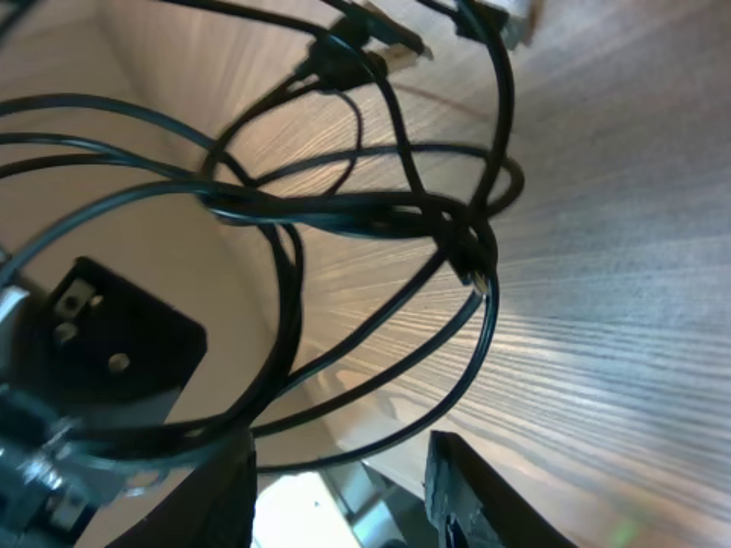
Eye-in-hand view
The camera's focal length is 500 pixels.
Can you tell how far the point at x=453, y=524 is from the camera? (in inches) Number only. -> 3.1
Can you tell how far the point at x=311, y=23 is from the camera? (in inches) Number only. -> 12.4
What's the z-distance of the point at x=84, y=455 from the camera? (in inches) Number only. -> 5.1
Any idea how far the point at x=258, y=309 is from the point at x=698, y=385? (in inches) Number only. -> 26.6
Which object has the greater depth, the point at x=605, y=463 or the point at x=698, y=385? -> point at x=605, y=463
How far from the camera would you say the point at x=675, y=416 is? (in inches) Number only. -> 9.7
